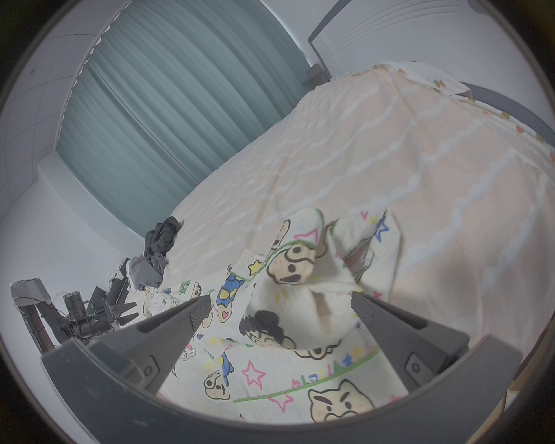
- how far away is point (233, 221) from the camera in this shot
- ~36.3 centimeters
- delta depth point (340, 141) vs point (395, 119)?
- ~8.0 centimeters
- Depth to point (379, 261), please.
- ~11.8 centimeters
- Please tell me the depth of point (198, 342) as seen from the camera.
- ~15.6 centimeters
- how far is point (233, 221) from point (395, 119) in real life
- ~40.5 centimeters
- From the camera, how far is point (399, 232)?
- ~11.9 centimeters
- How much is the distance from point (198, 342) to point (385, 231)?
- ~26.5 centimeters
